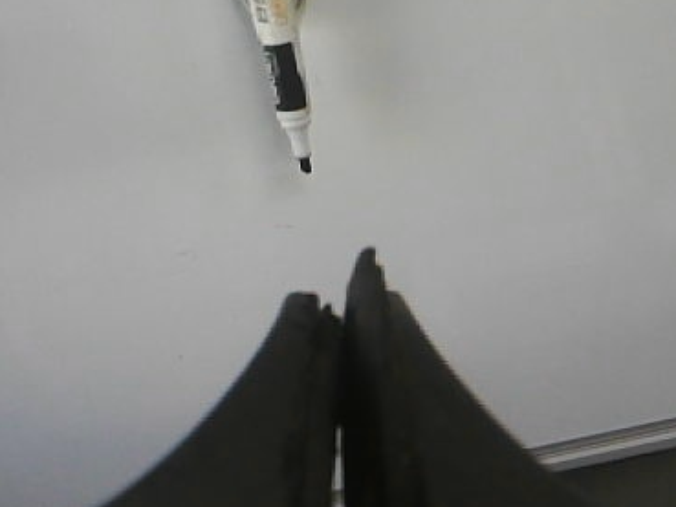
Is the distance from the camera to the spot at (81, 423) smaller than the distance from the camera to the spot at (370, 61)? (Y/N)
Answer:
N
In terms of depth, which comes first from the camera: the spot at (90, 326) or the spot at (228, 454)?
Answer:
The spot at (228, 454)
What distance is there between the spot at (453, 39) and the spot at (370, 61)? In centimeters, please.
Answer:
Roughly 3.7 centimeters
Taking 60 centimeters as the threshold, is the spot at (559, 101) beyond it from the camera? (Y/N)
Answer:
N
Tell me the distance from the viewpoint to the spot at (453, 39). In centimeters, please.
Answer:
Roughly 37.7 centimeters
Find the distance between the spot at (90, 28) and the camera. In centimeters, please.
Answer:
Roughly 36.3 centimeters
